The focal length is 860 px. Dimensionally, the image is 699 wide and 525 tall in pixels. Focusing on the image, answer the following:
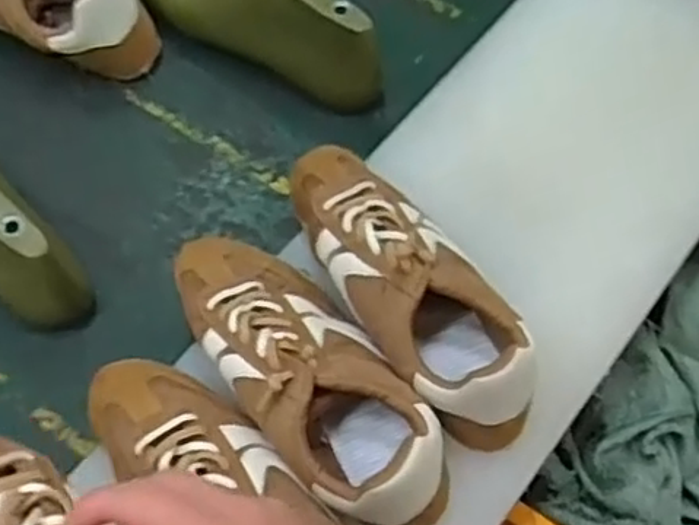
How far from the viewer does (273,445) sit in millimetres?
516

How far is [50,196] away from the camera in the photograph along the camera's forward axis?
2.339 ft

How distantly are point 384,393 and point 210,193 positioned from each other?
0.286 m

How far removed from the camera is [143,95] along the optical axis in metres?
0.793

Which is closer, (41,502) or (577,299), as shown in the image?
(41,502)

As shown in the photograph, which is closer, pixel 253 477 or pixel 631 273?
pixel 253 477

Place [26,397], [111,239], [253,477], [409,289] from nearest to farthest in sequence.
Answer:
[253,477] → [409,289] → [26,397] → [111,239]

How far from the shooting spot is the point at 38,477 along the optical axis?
0.384 m

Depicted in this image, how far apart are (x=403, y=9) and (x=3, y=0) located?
0.355 meters

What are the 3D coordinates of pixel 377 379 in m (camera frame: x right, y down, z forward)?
(0.017, 0.073, 0.528)

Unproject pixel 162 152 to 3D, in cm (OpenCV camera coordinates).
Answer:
(-15.8, -9.0, 75.3)

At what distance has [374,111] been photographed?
798 mm

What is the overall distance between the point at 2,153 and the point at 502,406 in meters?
0.466

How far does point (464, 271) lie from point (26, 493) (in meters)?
0.318

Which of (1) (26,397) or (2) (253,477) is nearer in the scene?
(2) (253,477)

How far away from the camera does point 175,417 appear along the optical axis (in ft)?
1.731

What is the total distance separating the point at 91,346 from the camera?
649 mm

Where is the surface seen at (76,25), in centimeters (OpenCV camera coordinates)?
(-22.2, -18.8, 74.0)

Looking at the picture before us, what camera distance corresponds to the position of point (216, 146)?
2.502 feet

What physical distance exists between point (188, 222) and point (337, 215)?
0.170 m

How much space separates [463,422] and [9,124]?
46.6 cm

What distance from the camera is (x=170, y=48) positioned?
83.3 centimetres

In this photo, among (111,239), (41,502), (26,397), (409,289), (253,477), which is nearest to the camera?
(41,502)
